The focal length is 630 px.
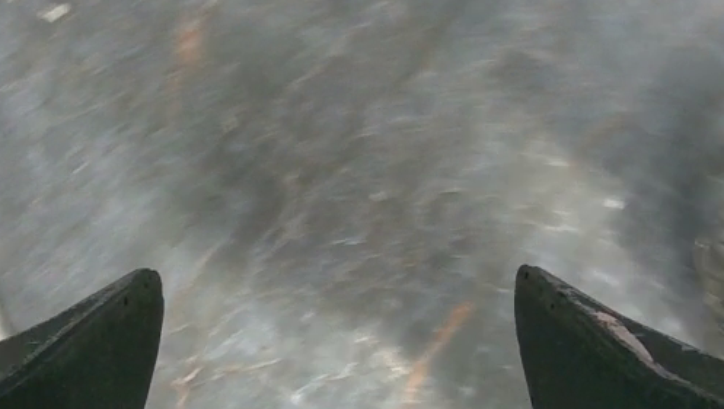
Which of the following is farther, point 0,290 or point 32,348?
point 0,290

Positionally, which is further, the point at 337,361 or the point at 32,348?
the point at 337,361

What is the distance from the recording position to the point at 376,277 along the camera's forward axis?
0.927 ft

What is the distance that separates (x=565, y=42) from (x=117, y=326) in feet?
0.742

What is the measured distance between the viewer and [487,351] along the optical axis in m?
0.291

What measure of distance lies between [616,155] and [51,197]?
249 millimetres

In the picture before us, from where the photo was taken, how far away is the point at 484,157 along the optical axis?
279mm

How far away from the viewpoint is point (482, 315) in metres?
0.288

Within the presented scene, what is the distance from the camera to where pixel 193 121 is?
0.879 feet

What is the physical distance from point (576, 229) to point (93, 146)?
215mm

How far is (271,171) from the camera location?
27.3 centimetres

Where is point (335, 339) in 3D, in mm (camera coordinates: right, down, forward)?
(-12, 61, 285)

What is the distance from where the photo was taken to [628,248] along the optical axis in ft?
0.949

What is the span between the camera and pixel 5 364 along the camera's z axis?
8.9cm

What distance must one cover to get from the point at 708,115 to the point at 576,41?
0.070 m

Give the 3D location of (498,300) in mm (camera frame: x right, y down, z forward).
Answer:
(62, 44, 288)

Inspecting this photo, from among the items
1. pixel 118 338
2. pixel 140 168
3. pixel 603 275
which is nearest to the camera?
pixel 118 338

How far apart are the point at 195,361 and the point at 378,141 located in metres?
0.128

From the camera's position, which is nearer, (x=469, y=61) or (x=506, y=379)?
(x=469, y=61)

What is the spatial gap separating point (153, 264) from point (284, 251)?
2.28 inches

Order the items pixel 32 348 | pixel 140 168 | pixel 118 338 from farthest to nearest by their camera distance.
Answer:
pixel 140 168 → pixel 118 338 → pixel 32 348

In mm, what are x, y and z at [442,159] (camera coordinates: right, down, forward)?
(35, -20, 278)

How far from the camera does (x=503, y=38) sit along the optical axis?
0.895 feet
